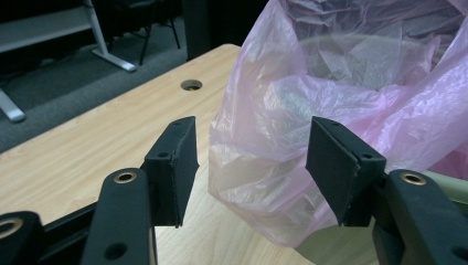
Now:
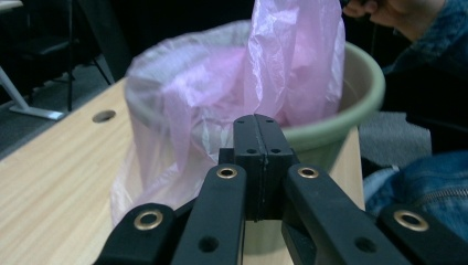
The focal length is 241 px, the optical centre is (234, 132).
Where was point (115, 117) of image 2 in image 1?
[201, 88]
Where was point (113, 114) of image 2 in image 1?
[199, 85]
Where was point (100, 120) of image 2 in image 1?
[187, 88]
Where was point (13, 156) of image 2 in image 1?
[113, 102]
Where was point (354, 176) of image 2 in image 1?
hidden
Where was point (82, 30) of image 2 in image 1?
out of view
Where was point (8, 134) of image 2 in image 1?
[88, 73]
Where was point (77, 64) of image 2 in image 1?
[154, 22]
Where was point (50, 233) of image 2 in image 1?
hidden
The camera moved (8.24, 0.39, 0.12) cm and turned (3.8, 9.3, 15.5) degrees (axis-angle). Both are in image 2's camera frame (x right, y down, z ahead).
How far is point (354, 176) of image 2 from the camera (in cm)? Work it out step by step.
Same point in image 1: hidden, so can't triangulate
Depth ≈ 36.0 cm
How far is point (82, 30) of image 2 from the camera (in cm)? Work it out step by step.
Same point in image 1: out of view, so can't triangulate
Depth ≈ 188.7 cm
